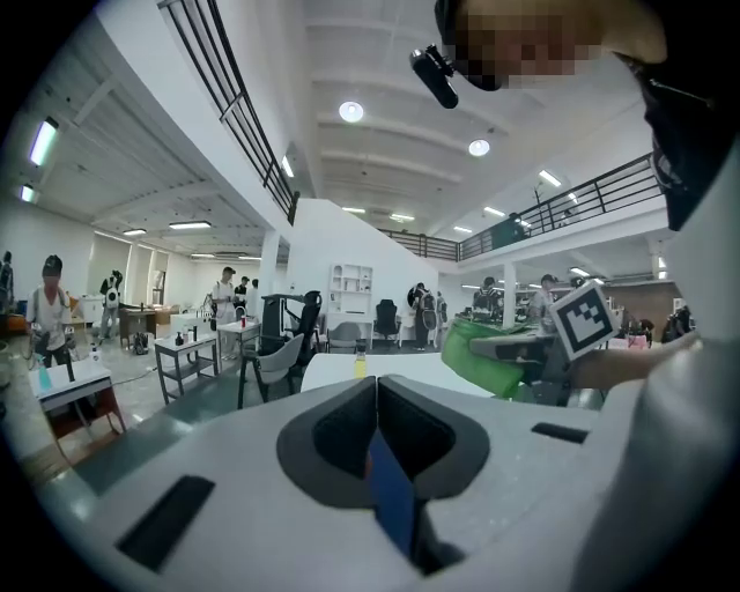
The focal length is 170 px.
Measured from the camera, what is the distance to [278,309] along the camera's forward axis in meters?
2.556

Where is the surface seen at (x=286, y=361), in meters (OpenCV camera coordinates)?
(-0.649, 0.514, 1.173)

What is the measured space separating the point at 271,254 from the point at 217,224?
180.0 centimetres

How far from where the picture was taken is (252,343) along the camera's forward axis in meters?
2.851

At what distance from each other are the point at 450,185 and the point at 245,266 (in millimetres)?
7961

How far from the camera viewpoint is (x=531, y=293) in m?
3.391

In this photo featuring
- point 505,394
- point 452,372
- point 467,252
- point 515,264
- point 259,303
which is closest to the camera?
point 505,394

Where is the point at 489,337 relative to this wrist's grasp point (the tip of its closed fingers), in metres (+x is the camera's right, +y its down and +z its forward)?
(0.162, 0.011, 0.113)

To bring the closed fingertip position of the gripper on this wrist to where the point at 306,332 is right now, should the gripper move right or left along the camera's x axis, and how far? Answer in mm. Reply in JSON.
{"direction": "left", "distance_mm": 713}

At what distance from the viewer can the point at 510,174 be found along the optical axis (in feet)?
13.146

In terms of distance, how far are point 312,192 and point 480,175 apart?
583.9cm

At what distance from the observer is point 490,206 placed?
18.779ft

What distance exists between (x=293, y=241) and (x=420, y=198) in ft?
18.214

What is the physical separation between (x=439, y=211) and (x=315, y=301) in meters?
7.544

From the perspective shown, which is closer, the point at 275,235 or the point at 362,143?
the point at 275,235

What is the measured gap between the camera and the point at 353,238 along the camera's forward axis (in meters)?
4.086

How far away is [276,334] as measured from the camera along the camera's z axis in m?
2.501

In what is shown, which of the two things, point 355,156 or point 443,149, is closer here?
point 443,149

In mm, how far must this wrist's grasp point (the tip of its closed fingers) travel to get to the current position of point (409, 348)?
4049

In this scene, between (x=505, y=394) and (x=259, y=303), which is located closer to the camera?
(x=505, y=394)

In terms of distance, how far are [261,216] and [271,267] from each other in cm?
97.9

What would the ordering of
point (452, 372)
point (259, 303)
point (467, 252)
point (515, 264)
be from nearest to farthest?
point (452, 372) < point (259, 303) < point (515, 264) < point (467, 252)

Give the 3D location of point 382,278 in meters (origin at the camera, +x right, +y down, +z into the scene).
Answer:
(0.221, -0.356, 4.172)

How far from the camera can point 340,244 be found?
3.997 meters

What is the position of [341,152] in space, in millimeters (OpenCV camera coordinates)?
(-1018, -4584, 4706)

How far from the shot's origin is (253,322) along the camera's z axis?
2702mm

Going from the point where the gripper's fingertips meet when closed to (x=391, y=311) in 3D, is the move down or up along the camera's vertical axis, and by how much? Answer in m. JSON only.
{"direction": "down", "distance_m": 0.385}
